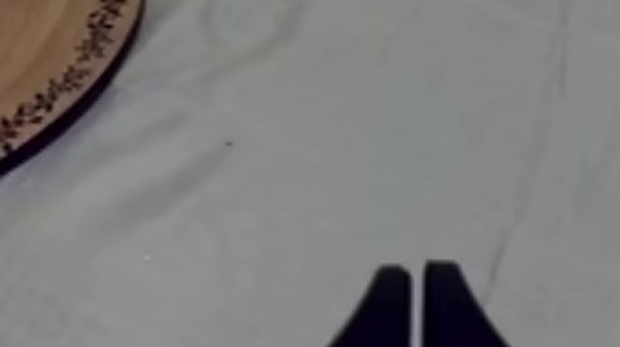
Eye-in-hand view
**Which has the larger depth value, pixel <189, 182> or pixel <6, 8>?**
pixel <6, 8>

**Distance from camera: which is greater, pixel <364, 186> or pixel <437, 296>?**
pixel <364, 186>

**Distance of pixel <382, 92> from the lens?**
around 37 centimeters

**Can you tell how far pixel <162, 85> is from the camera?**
around 36 centimeters

